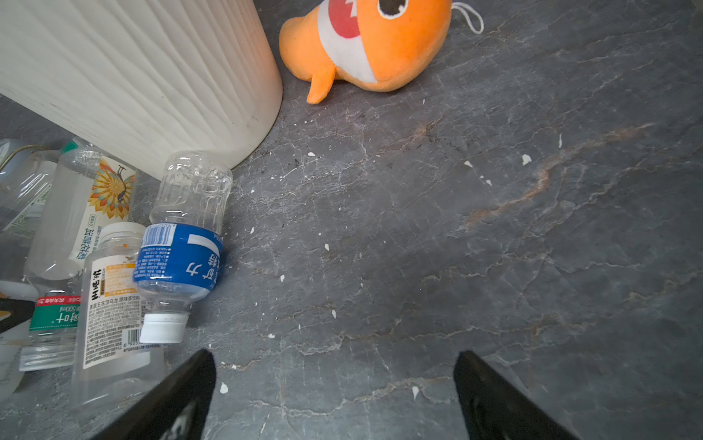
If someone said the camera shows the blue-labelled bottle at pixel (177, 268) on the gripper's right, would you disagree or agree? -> disagree
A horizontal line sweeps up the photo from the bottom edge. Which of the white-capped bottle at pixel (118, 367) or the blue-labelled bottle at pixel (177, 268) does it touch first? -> the white-capped bottle
